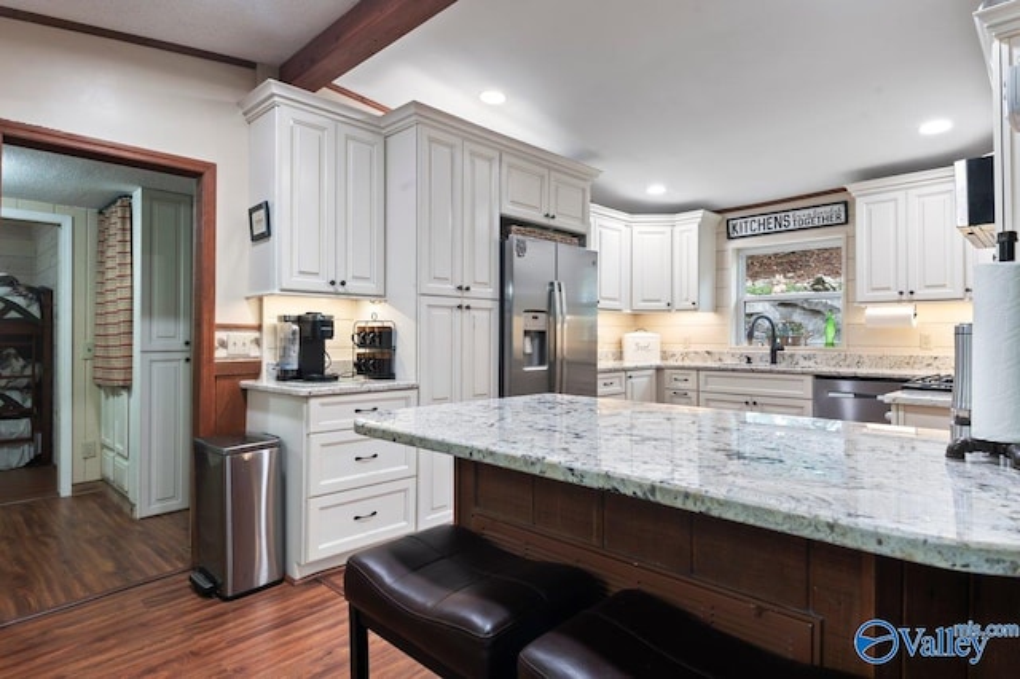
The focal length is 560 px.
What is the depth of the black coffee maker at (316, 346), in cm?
295.3
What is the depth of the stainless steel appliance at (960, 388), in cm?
108.1
